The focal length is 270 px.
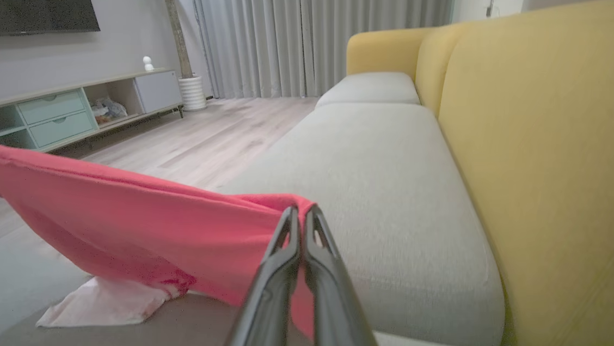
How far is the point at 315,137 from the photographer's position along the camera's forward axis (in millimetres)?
846

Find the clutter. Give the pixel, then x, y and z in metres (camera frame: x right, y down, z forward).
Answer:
(106,109), at (-1.682, -0.538, 2.220)

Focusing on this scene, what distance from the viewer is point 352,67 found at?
2.42 meters

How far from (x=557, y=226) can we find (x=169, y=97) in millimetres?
2977

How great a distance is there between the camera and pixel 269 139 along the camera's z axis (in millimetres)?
2006

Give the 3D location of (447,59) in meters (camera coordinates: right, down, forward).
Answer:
(0.597, -0.482, 1.177)

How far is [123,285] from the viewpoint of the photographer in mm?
312

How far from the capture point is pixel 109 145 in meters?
2.16

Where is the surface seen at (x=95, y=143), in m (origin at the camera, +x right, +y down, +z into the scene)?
(-1.816, -0.260, 2.243)

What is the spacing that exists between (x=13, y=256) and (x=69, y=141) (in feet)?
6.00

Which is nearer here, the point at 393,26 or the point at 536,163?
the point at 536,163

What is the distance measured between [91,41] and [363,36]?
7.517 ft

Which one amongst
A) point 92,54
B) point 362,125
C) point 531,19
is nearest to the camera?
point 531,19

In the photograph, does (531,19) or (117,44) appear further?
(117,44)

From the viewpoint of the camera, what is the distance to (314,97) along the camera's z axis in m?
3.37

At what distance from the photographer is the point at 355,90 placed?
5.242ft

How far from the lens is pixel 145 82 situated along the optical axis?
2.37 meters

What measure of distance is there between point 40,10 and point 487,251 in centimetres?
284.6
